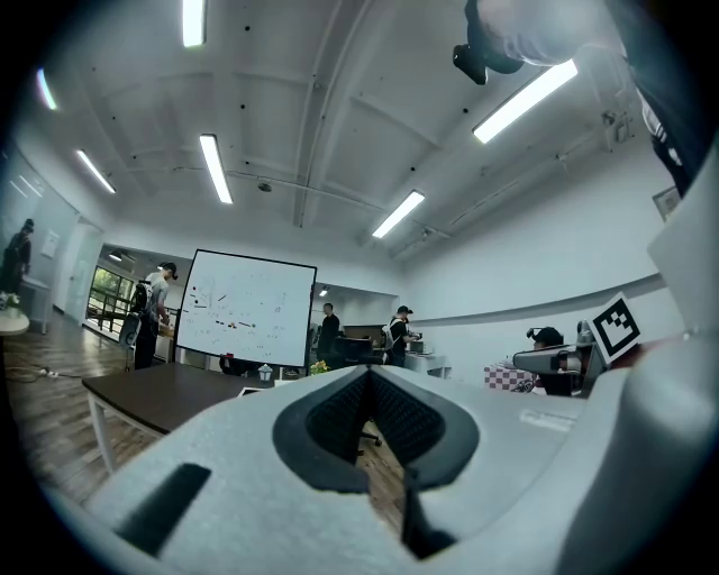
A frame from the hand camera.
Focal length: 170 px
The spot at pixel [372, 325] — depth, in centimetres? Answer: About 564.0 cm.
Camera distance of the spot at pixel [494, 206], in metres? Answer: Estimated at 2.222 m.
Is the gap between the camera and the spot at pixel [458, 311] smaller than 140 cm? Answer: nope
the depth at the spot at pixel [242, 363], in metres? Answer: Depth: 2.084 m.
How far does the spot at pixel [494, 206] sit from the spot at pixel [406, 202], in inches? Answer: ~62.9 in
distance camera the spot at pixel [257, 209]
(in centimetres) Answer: I'd say 329.4 cm.
